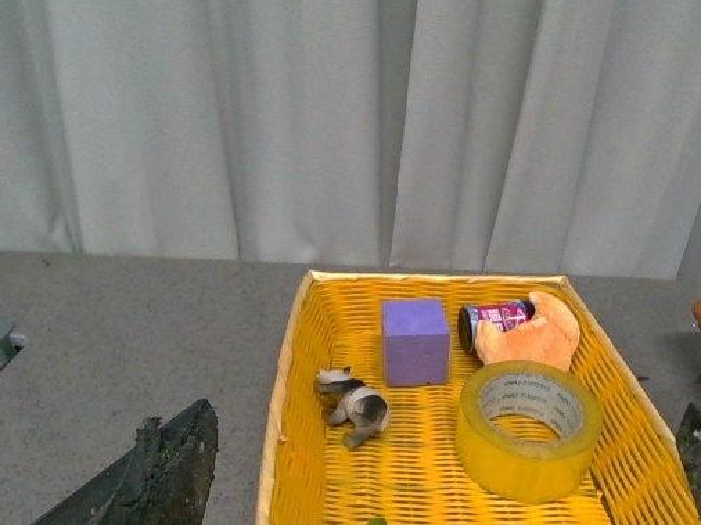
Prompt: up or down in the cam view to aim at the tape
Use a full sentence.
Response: To line up on the tape, the camera view shows the gripper should go down.

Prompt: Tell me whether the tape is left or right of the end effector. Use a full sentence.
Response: Relative to the end effector, the tape falls on the right.

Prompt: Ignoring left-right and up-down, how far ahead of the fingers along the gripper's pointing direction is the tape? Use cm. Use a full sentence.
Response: Moving straight along its axis, the tool tip reaches the level of the tape after 21.1 centimeters.

